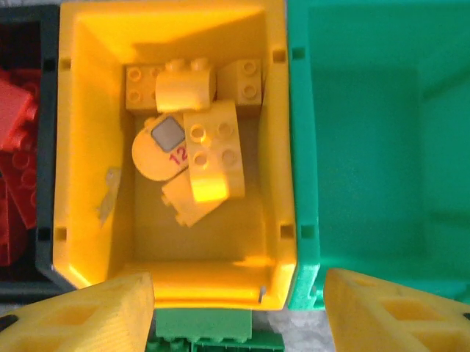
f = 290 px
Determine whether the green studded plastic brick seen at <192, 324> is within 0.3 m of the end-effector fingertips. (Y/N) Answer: Y
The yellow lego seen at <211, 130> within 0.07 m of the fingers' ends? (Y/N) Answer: N
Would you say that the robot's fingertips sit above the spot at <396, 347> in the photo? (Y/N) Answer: Y.
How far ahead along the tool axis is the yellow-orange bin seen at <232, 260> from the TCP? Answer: The approach depth from the fingertips to the yellow-orange bin seen at <232, 260> is about 0.10 m.
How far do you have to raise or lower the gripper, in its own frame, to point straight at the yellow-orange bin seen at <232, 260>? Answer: The gripper's vertical error to the yellow-orange bin seen at <232, 260>, expressed in its own frame, is 0.08 m down.
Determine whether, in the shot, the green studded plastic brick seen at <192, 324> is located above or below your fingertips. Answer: The green studded plastic brick seen at <192, 324> appears below the fingertips in the shot.
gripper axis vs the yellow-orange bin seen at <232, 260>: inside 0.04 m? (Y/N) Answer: N
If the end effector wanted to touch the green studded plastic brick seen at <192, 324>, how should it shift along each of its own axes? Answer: The hand-frame displacement from the fingertips to the green studded plastic brick seen at <192, 324> is 0.03 m left, 0.10 m down and 0.06 m forward.
